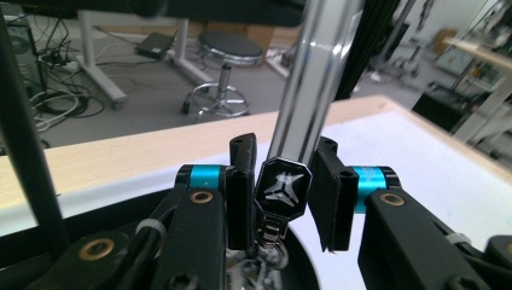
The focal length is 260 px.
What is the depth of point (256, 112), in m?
1.656
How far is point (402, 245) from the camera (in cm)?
4.8
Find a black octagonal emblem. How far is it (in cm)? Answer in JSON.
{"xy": [281, 186], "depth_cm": 8.6}
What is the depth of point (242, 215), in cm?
7.8
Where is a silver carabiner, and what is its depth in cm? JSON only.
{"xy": [302, 91], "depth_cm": 8.5}
